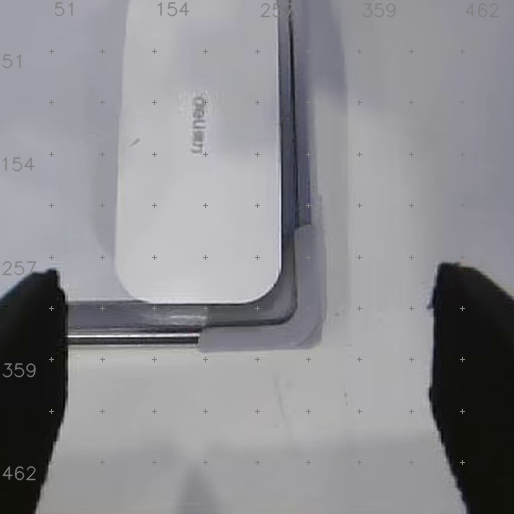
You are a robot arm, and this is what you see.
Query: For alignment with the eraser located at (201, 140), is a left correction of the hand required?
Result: Yep
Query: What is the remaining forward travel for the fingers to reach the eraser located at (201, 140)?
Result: ~165 millimetres
